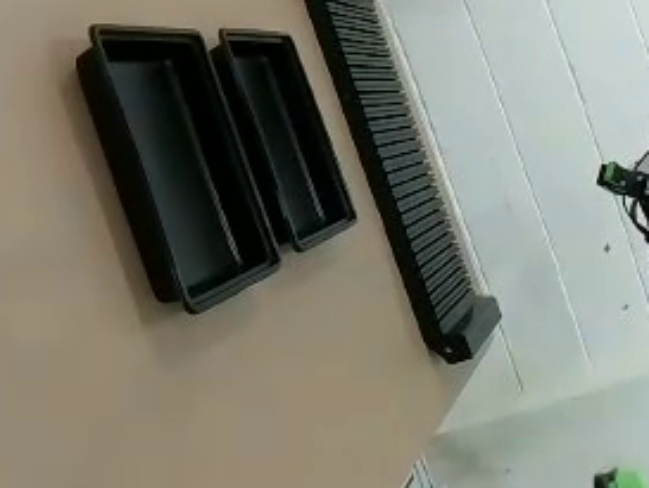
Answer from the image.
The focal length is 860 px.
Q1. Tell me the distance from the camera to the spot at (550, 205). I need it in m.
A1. 2.04 meters.

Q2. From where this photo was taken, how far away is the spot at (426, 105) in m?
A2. 2.11 meters.

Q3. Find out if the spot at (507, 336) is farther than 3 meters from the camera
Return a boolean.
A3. False

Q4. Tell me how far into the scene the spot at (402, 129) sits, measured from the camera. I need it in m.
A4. 1.02 meters.

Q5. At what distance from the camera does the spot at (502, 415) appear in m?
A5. 2.18 meters.

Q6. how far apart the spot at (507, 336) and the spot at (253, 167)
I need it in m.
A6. 1.59 meters.

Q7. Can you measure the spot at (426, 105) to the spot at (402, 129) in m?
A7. 1.12 meters.

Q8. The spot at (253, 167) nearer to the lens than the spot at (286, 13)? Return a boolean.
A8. True

